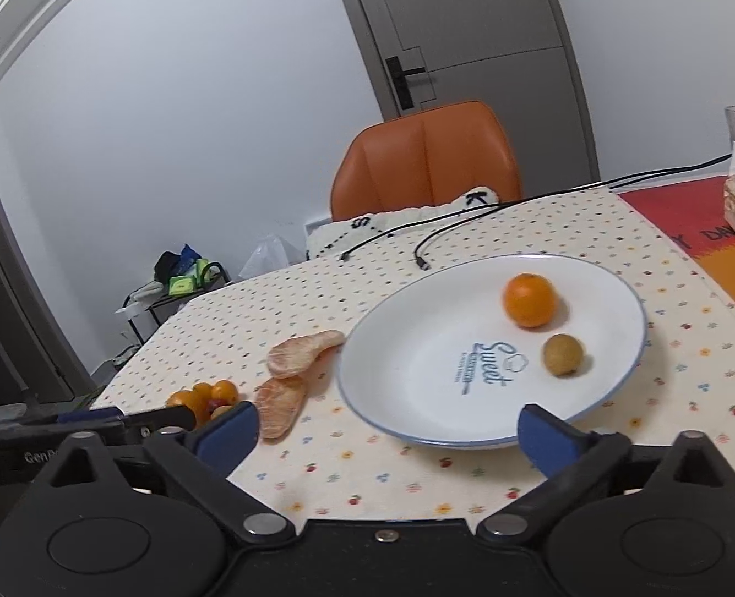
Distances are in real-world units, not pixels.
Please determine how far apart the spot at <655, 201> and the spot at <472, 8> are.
about 1430 mm
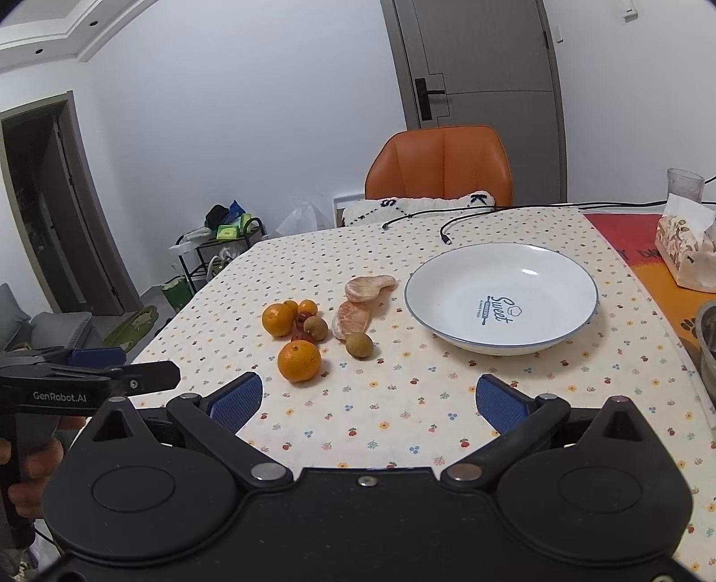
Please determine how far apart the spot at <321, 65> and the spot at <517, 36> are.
about 1092 mm
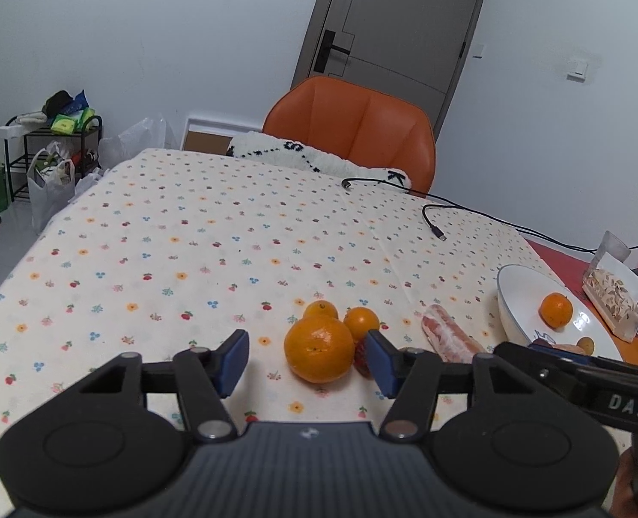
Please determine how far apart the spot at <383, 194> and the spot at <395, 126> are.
about 429 mm
